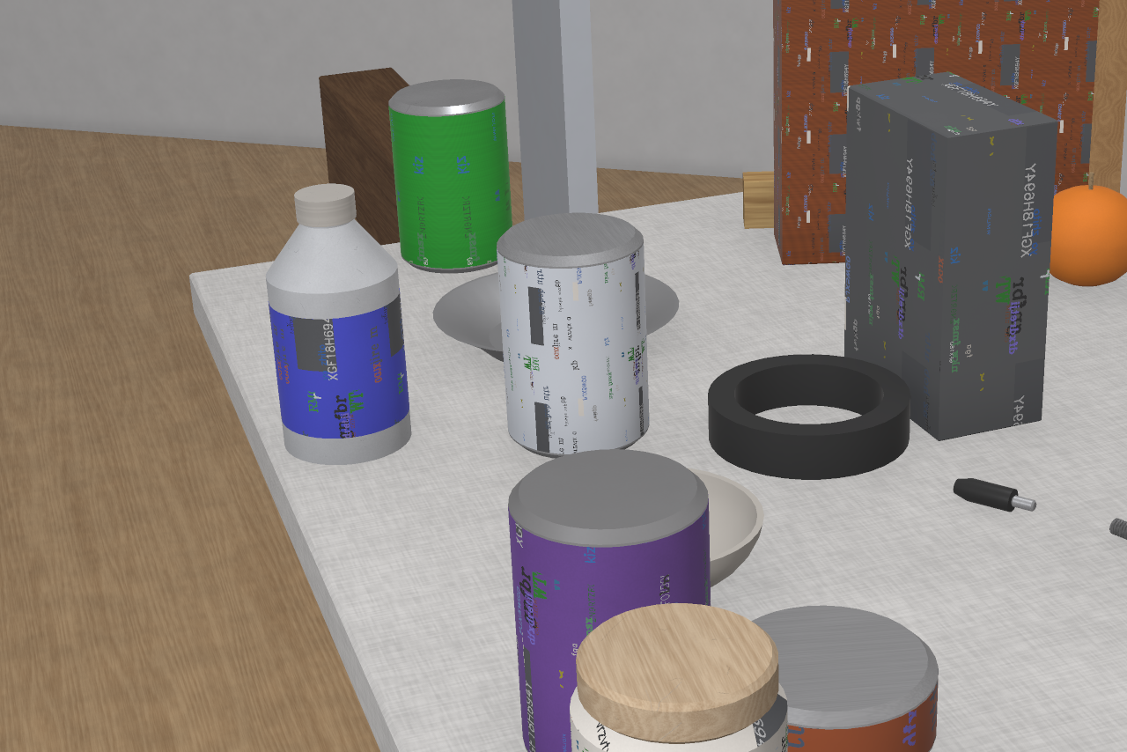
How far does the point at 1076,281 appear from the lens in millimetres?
1178

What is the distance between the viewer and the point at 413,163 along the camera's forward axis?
1.239m

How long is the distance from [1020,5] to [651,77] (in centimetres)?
329.4

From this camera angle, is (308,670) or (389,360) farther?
(308,670)

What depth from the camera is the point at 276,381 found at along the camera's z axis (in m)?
1.115

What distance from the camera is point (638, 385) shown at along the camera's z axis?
100.2 centimetres

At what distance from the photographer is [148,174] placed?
15.410 feet

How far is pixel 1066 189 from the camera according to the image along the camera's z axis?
1.186m

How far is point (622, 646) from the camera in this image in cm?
64.1

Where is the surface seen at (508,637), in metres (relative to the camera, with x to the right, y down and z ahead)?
(-0.024, 0.112, 0.845)

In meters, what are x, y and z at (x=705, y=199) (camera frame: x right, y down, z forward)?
(0.100, -0.124, 1.380)

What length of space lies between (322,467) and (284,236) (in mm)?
3277

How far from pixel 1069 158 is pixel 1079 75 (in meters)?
0.053

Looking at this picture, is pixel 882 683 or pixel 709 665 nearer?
pixel 709 665

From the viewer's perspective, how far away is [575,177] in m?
3.684

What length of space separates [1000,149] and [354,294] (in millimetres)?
323

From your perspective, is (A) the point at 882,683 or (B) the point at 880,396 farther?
(B) the point at 880,396
